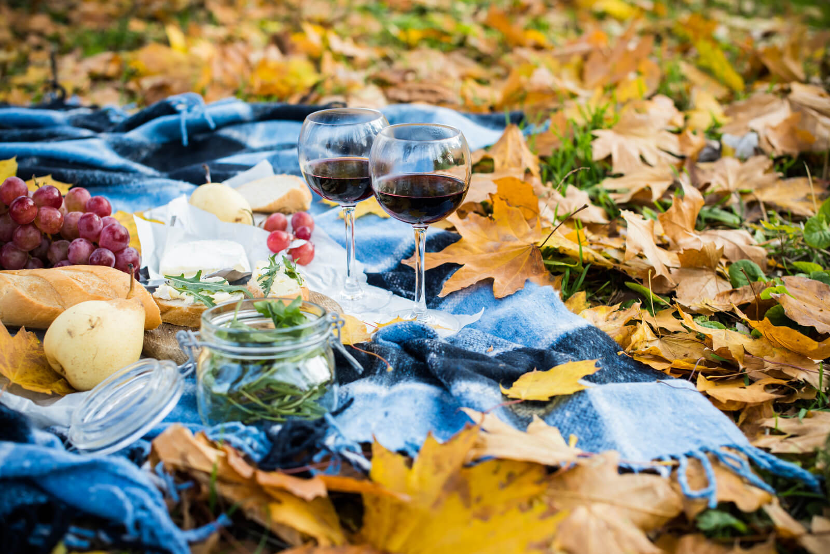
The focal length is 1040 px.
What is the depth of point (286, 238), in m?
1.20
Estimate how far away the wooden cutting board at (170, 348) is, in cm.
99.6
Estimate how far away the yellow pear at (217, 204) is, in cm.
121.7
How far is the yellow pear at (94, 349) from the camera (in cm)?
92.8
